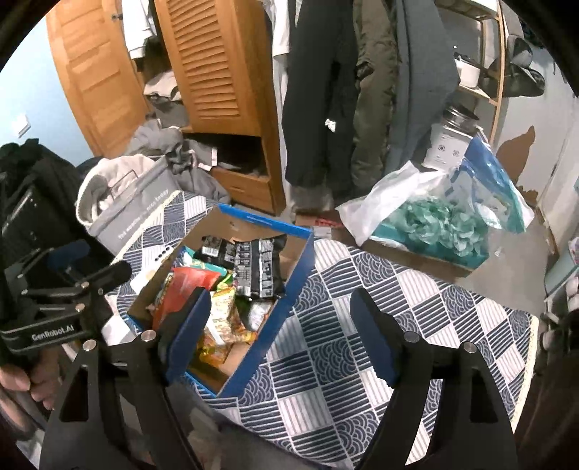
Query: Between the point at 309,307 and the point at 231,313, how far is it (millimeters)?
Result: 179mm
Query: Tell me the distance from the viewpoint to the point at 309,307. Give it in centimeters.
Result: 38.9cm
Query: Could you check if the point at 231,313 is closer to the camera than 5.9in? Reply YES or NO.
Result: NO
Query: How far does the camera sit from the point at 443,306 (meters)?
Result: 0.340m
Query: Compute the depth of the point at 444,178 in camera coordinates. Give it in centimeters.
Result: 50.0cm
